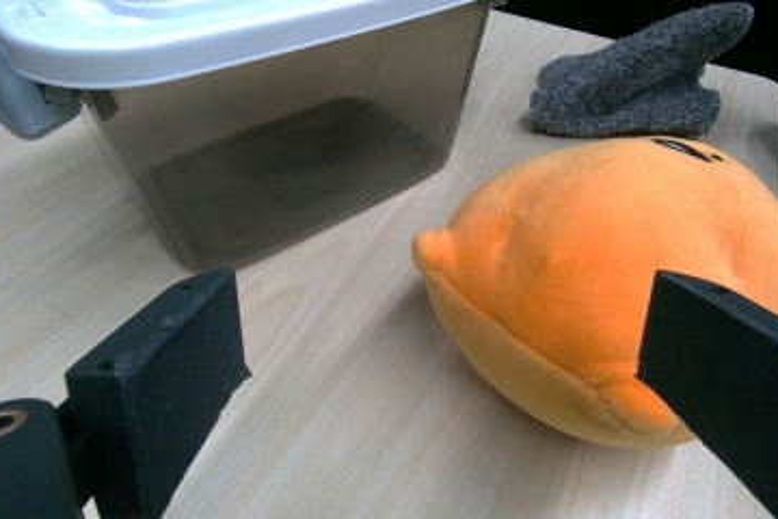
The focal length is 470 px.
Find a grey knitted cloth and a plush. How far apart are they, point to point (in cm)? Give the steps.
Grey knitted cloth: pixel (621, 91), depth ≈ 35.2 cm
Plush: pixel (614, 210), depth ≈ 15.5 cm
Difference in the image plane ≈ 14.6 cm
Depth difference = 35.2 - 15.5 = 19.7 cm
Total distance = √(difference in the image plane² + depth difference²) = √(14.6² + 19.7²) = 24.5 cm
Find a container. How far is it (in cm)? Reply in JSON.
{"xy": [258, 135], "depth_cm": 21.3}
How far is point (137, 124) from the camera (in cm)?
18.0
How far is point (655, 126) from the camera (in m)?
0.355
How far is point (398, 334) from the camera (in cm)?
23.5
